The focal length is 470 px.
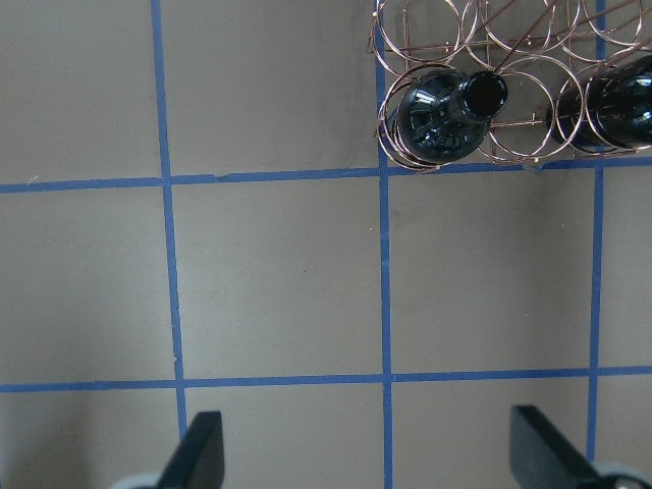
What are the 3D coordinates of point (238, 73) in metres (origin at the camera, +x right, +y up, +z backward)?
(-0.102, 0.184, -0.518)

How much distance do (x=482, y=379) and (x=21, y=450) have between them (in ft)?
1.855

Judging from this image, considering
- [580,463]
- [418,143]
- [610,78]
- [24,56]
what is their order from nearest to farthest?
[580,463], [418,143], [610,78], [24,56]

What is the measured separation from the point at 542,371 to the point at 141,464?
0.493 meters

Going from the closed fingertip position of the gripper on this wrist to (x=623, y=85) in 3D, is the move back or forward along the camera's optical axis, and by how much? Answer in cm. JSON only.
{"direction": "forward", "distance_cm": 21.3}

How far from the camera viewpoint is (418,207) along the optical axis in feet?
1.738

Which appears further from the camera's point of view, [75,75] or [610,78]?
[75,75]

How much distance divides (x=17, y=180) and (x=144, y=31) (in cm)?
22.4

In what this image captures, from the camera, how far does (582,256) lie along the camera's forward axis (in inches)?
20.92

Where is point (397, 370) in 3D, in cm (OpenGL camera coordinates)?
(7.7, -15.1, -55.1)

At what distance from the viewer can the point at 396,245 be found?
53.5 cm

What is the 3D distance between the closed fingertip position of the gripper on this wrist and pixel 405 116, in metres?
0.259

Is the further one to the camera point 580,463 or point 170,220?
point 170,220

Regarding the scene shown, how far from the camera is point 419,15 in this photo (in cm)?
50.6

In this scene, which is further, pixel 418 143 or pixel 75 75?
pixel 75 75

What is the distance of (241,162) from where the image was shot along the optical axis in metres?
0.528

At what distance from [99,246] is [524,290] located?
0.490m

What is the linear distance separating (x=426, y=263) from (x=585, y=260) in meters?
0.179

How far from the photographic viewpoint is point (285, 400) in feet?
1.832

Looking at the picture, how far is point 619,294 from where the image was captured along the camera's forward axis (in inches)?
21.08

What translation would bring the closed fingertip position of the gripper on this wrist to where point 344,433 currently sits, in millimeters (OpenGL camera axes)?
(4, -169, -401)

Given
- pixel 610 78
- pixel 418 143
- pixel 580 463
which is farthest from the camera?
pixel 610 78

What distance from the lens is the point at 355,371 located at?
55.2 centimetres

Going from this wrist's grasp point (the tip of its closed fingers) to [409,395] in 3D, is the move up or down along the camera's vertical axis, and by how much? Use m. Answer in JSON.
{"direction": "down", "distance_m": 0.122}

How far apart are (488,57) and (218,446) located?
493 millimetres

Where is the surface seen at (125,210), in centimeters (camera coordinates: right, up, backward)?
(-23.5, 3.5, -53.7)

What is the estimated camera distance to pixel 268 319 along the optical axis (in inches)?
21.57
